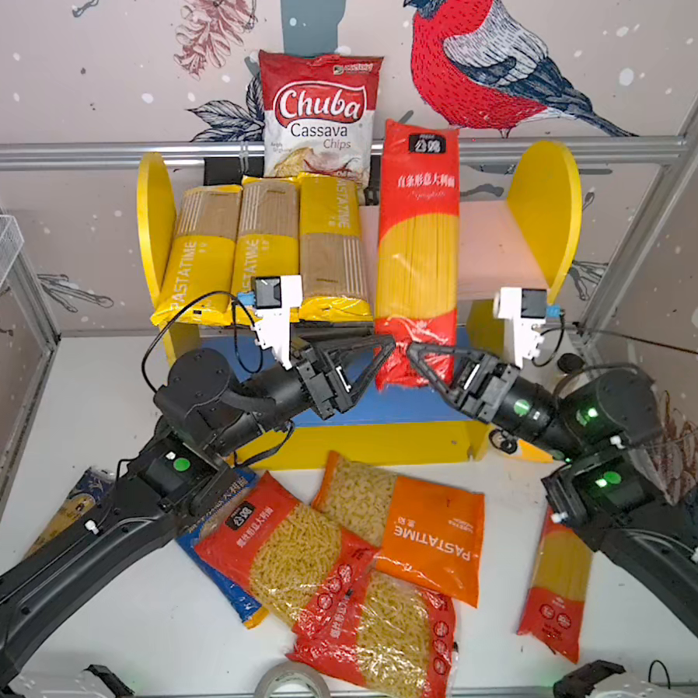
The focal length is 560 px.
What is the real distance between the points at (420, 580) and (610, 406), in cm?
47.1
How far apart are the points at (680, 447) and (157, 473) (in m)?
0.927
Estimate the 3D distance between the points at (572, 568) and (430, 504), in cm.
23.1
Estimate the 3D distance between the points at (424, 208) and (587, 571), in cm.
64.0
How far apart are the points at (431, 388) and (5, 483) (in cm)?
84.4
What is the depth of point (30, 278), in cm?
116.1
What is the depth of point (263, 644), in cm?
82.6
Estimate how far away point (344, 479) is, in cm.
95.7
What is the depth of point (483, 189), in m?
1.031
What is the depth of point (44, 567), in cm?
44.8
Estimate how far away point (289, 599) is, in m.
0.804
